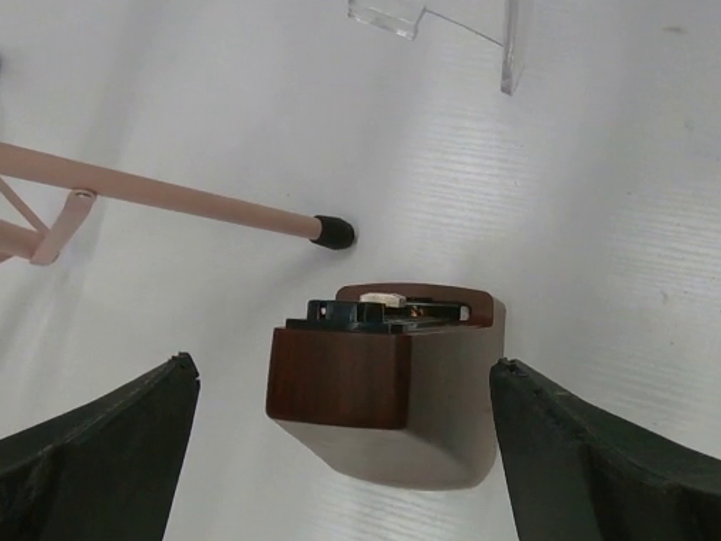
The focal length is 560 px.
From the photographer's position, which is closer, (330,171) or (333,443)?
(333,443)

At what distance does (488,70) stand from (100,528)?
34.4 cm

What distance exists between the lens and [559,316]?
320 mm

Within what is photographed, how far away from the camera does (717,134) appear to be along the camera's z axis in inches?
12.70

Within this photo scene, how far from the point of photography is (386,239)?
0.354 m

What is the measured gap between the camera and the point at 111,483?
9.9cm

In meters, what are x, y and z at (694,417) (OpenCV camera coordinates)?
(0.181, 0.080, 0.292)

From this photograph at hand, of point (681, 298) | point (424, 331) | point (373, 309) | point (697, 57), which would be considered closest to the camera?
point (373, 309)

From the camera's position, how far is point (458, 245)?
0.343m

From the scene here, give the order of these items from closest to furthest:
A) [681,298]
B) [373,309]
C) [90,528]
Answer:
[90,528]
[373,309]
[681,298]

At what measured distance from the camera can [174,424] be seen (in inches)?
5.15

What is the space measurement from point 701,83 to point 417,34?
17.8cm

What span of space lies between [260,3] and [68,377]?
0.300 m

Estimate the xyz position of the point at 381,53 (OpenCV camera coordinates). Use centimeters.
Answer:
(1.5, -14.6, 38.4)

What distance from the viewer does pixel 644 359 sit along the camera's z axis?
11.98 inches

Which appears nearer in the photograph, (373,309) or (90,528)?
(90,528)

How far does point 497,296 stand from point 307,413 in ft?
0.691

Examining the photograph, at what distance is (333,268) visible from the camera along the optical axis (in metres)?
0.358

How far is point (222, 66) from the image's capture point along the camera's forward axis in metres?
0.411

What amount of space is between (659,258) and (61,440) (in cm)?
31.6

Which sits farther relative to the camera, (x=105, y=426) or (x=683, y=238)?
(x=683, y=238)

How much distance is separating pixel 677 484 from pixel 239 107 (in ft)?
1.259

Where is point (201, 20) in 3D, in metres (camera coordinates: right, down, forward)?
(-0.118, -0.185, 0.425)
